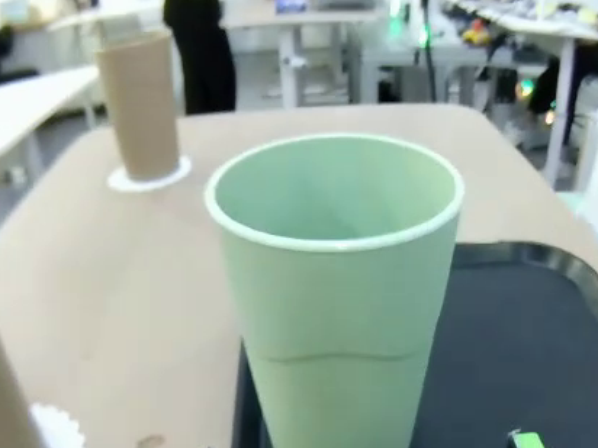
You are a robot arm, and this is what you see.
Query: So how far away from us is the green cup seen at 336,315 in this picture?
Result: 15.1 centimetres.
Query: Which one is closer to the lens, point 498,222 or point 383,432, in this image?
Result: Point 383,432.
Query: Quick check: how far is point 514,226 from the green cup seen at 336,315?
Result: 35.1 centimetres.
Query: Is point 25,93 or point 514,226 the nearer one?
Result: Point 514,226.
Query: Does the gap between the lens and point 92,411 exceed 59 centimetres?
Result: Nope.
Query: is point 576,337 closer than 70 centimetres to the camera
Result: Yep.
